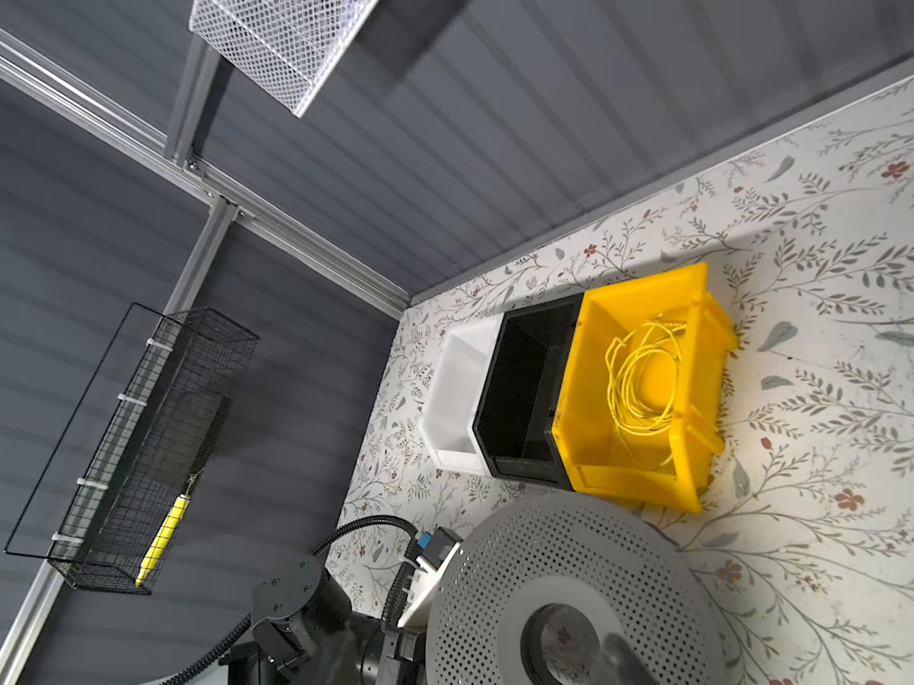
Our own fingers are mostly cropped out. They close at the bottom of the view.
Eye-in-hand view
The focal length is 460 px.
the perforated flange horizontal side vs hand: right
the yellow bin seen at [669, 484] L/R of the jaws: right
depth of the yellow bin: 14 inches
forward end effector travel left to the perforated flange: 7 inches
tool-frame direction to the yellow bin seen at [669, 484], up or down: down
